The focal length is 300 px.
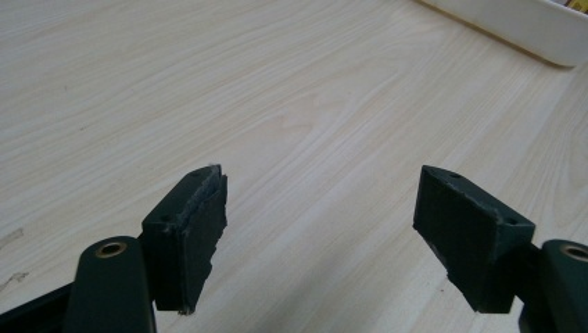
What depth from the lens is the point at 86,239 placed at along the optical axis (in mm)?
167

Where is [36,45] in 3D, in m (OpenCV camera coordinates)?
(-0.229, -0.108, 0.267)

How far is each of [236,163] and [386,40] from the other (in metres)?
0.21

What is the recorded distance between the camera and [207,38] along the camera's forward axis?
0.29 meters

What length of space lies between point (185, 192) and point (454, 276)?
0.08 m

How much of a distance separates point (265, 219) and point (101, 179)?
0.356 ft

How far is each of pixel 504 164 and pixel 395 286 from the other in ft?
0.44

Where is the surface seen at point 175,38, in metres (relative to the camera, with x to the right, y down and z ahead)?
(-0.113, -0.124, 0.289)

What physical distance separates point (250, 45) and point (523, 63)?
0.28m

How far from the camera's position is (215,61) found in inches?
10.66

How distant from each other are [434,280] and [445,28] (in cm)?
29.2

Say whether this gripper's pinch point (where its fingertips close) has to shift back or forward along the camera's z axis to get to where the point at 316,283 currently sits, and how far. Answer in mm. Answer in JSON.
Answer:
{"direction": "forward", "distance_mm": 48}

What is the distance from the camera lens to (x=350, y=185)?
0.656ft

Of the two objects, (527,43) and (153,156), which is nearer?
(153,156)

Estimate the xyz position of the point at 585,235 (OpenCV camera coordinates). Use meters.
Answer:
(0.185, 0.044, 0.189)

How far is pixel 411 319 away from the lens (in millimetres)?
153

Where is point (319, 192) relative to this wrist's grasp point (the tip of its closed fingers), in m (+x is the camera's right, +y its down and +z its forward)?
(0.007, 0.010, 0.083)

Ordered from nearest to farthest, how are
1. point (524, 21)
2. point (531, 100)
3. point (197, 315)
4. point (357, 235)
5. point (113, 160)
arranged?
point (197, 315)
point (357, 235)
point (113, 160)
point (531, 100)
point (524, 21)

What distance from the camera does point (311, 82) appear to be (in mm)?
262

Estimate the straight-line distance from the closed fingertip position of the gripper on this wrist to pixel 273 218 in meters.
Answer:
0.08

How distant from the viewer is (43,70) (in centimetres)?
24.9

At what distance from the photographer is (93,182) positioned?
189 millimetres

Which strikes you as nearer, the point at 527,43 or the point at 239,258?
the point at 239,258

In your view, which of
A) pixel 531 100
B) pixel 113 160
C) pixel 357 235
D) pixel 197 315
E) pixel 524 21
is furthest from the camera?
pixel 524 21

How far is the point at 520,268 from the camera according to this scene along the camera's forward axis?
0.227 feet

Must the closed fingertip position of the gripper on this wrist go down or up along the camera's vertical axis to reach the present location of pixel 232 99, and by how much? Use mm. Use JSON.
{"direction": "up", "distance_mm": 61}
